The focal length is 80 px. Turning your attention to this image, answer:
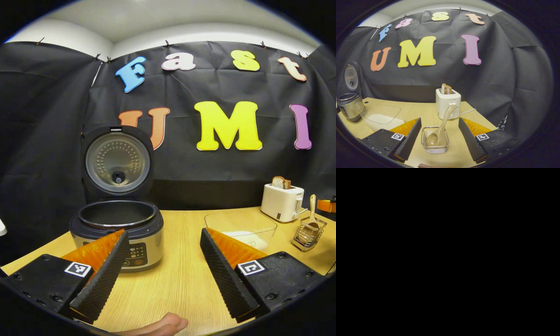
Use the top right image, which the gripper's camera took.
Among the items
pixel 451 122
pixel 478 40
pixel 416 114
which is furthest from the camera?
pixel 478 40

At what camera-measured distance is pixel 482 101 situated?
0.606m

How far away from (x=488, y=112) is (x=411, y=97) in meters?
0.684

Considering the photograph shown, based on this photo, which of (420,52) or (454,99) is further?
(420,52)

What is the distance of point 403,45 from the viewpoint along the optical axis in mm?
544

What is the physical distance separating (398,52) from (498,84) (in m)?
0.955

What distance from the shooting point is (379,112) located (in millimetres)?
326

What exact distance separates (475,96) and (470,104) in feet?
0.285

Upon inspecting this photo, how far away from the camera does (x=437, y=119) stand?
14.87 inches

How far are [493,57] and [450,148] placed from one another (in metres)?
0.751

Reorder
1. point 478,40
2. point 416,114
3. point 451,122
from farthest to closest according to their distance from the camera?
point 478,40, point 416,114, point 451,122

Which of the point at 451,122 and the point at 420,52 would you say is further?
the point at 420,52

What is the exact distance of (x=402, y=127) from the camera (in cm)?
8.6

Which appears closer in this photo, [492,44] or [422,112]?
[422,112]

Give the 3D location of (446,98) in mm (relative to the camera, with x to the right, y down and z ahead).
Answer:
(-4, 76, 356)

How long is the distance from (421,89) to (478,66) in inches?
19.65

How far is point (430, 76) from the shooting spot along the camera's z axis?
570 millimetres

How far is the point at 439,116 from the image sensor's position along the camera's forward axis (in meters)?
0.388

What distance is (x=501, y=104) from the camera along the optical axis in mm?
523

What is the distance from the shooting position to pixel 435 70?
0.563m

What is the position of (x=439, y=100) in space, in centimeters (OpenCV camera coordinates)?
(-4.1, 9.0, 37.2)

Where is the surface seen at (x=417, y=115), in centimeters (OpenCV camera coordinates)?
(-18.2, 21.3, 39.6)

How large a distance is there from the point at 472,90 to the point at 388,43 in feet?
3.428
